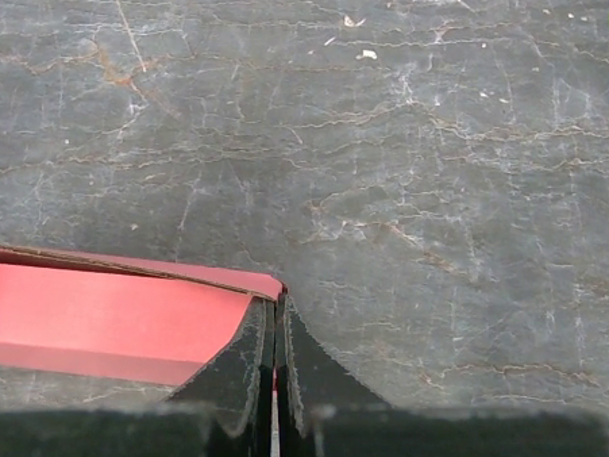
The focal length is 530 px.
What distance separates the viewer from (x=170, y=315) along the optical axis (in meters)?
0.151

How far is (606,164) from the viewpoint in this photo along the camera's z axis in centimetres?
26.8

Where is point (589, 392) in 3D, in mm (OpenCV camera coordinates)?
(120, 69, 224)

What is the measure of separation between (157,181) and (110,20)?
0.363 feet

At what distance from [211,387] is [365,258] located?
0.167 m

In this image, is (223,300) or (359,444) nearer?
(359,444)

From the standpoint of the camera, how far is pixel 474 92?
28.3cm

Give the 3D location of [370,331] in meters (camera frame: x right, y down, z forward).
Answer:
(0.029, 0.045, 0.232)

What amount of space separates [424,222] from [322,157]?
0.060 metres

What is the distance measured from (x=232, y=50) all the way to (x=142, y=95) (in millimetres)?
56

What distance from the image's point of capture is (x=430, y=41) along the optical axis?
296 mm

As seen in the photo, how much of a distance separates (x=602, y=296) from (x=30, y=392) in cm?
25.6

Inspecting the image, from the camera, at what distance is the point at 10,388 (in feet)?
0.718

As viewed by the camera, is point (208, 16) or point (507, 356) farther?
point (208, 16)

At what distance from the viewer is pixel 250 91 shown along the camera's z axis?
0.282 metres

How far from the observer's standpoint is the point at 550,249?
24.9cm

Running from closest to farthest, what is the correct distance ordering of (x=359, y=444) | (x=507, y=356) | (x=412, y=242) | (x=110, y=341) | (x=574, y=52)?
(x=359, y=444), (x=110, y=341), (x=507, y=356), (x=412, y=242), (x=574, y=52)

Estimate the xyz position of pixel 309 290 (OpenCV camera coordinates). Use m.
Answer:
(0.002, 0.028, 0.239)

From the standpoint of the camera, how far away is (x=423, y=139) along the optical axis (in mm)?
271

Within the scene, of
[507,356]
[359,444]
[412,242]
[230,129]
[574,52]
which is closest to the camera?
[359,444]

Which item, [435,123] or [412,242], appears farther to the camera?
[435,123]

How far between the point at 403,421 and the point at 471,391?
208 mm

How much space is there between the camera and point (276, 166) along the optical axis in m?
0.264
